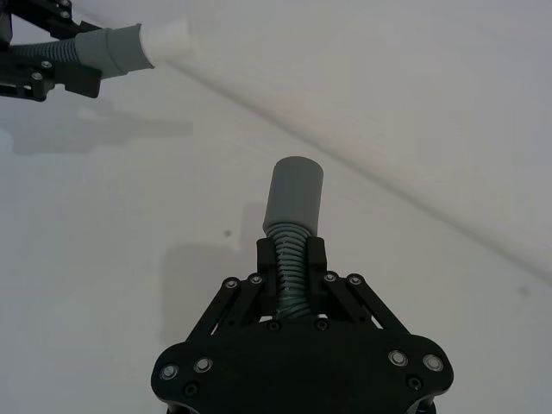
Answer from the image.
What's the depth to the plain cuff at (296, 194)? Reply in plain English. The camera is separated from the plain cuff at (296, 194) by 176 mm.
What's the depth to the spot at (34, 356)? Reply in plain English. The camera is separated from the spot at (34, 356) by 173 mm.
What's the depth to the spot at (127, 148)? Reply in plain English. The camera is separated from the spot at (127, 148) by 274 mm.
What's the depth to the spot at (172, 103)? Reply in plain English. The camera is separated from the spot at (172, 103) by 330 mm.
